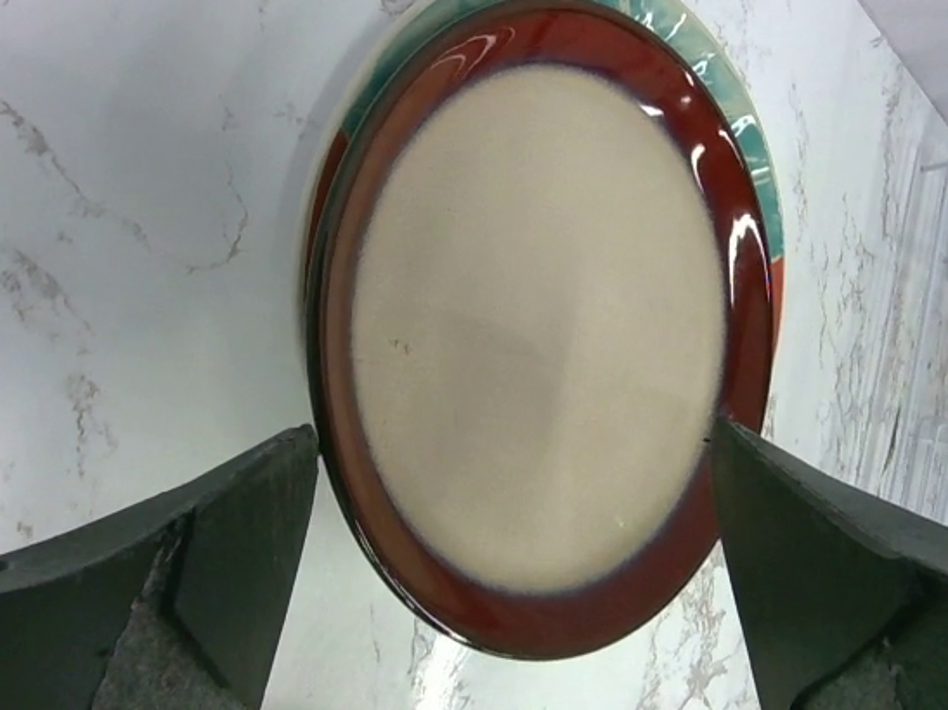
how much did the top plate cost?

i can't tell the price of the plate from a photo.

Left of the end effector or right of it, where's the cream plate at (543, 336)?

Right

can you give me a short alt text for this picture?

two stacked plates on a marbled surface, with a gripper's dark fingers at the bottom corners.

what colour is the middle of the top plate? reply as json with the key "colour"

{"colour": "cream"}

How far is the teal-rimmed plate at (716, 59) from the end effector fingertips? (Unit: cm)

About 18.7 centimetres

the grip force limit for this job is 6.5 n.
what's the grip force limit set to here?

the grip force limit is 6.5 n.

